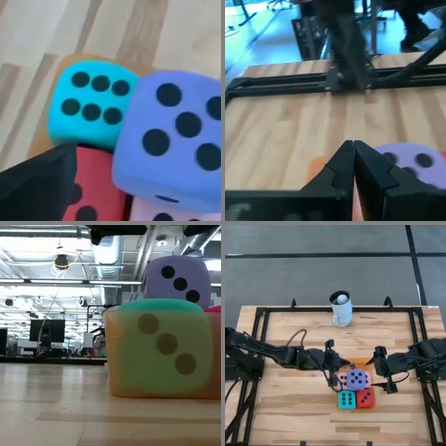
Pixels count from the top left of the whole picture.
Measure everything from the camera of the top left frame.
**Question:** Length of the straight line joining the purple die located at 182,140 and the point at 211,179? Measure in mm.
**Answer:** That's roughly 29 mm.

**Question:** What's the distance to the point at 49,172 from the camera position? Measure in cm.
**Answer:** 9.0 cm, roughly.

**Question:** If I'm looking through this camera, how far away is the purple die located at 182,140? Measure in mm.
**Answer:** It's 186 mm away.

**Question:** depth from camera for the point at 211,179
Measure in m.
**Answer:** 0.176 m from the camera.

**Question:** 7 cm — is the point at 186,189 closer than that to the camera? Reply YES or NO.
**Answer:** NO

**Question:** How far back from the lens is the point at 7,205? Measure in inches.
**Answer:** 2.9 in or so.

